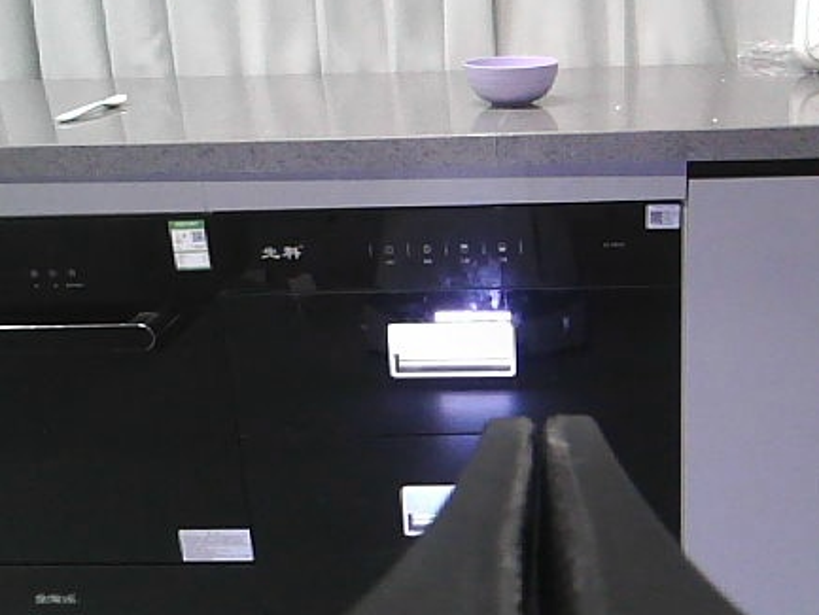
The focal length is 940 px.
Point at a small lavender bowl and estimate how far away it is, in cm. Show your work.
Position in the image: (511, 82)
Edge pixels: (470, 81), (553, 81)
Size in the image = 553 - 470 = 83 px
Actual size ≈ 11.2 cm
Distance = focal length · actual size / size in the image = 940 · 11.2 / 83 = 126.8 cm
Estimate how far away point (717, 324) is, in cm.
117.5
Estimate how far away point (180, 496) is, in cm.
126.4
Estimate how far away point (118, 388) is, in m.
1.20
